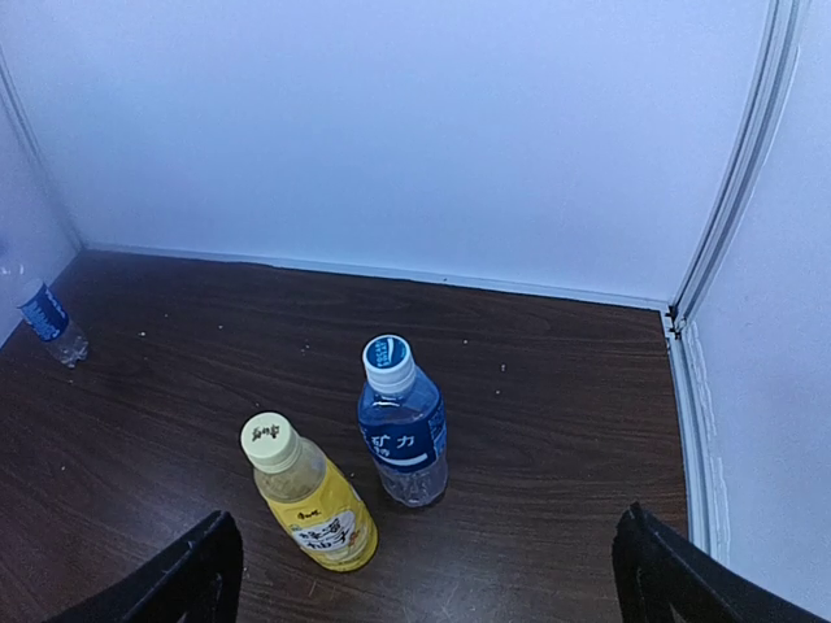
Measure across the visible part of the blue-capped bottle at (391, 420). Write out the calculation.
True size ~ 5.9 cm
Edges: (360, 422), (444, 419)
Size in pixels = sqrt((444 - 360)**2 + (422 - 419)**2) = 84 px
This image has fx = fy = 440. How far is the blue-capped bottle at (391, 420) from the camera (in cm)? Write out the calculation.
Distance from the camera = focal length * true size / size in pixels = 440 * 5.9 / 84 = 30.9 cm
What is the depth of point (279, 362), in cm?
53.1
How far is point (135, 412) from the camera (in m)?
0.478
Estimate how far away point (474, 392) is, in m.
0.490
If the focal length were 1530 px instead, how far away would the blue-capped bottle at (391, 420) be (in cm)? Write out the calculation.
Distance from the camera = focal length * true size / size in pixels = 1530 * 5.9 / 84 = 107.5 cm
